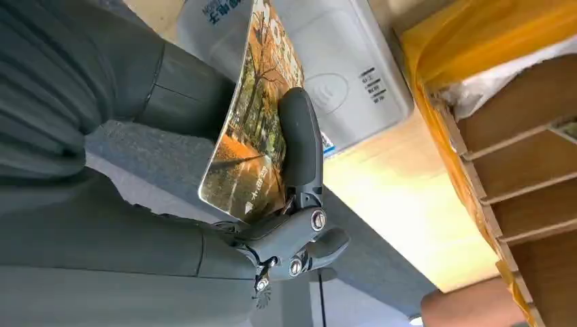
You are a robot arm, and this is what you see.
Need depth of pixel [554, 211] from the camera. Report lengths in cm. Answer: About 14 centimetres
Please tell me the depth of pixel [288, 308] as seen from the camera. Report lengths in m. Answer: About 1.14 metres
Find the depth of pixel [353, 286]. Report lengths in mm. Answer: About 2632 millimetres
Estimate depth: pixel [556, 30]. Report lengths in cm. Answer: About 11 centimetres
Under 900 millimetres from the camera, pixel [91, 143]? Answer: No
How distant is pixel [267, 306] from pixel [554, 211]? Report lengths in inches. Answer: About 46 inches
